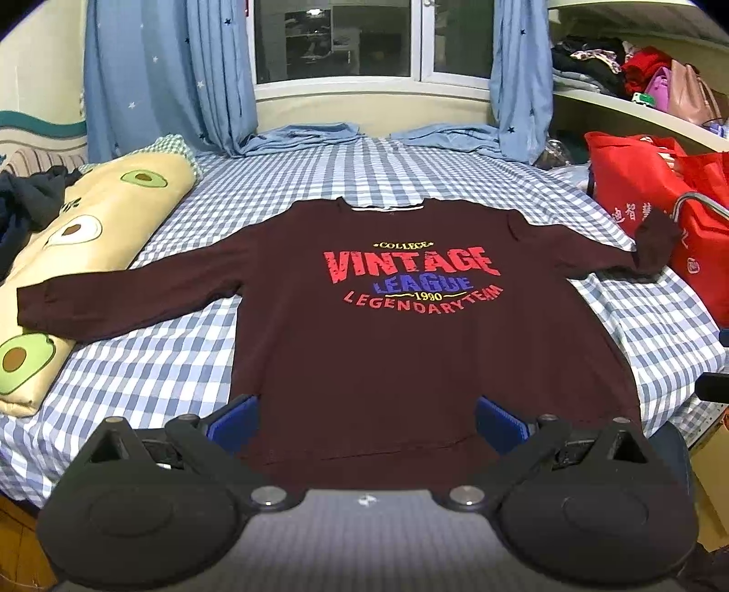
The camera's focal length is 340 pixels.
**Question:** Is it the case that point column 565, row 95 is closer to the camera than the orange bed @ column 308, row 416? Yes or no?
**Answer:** Not in the image.

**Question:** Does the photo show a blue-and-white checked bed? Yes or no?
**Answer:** Yes.

